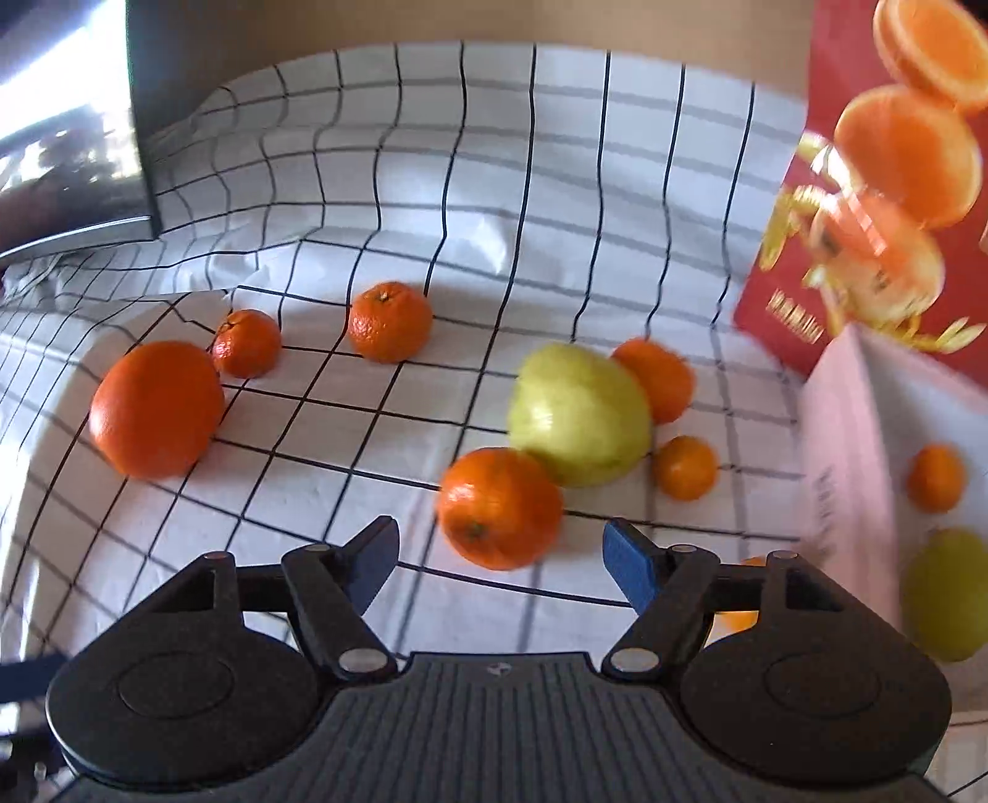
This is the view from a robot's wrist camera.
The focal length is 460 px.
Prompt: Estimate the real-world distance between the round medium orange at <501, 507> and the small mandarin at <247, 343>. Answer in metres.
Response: 0.183 m

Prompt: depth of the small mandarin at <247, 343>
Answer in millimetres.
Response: 238 mm

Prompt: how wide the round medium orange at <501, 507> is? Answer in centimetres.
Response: 4.7 cm

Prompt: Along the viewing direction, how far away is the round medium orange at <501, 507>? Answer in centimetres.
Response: 15.6 cm

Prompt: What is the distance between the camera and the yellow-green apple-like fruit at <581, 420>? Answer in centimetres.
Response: 17.2 cm

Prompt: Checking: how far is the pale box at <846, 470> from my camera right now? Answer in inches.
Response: 6.3 in

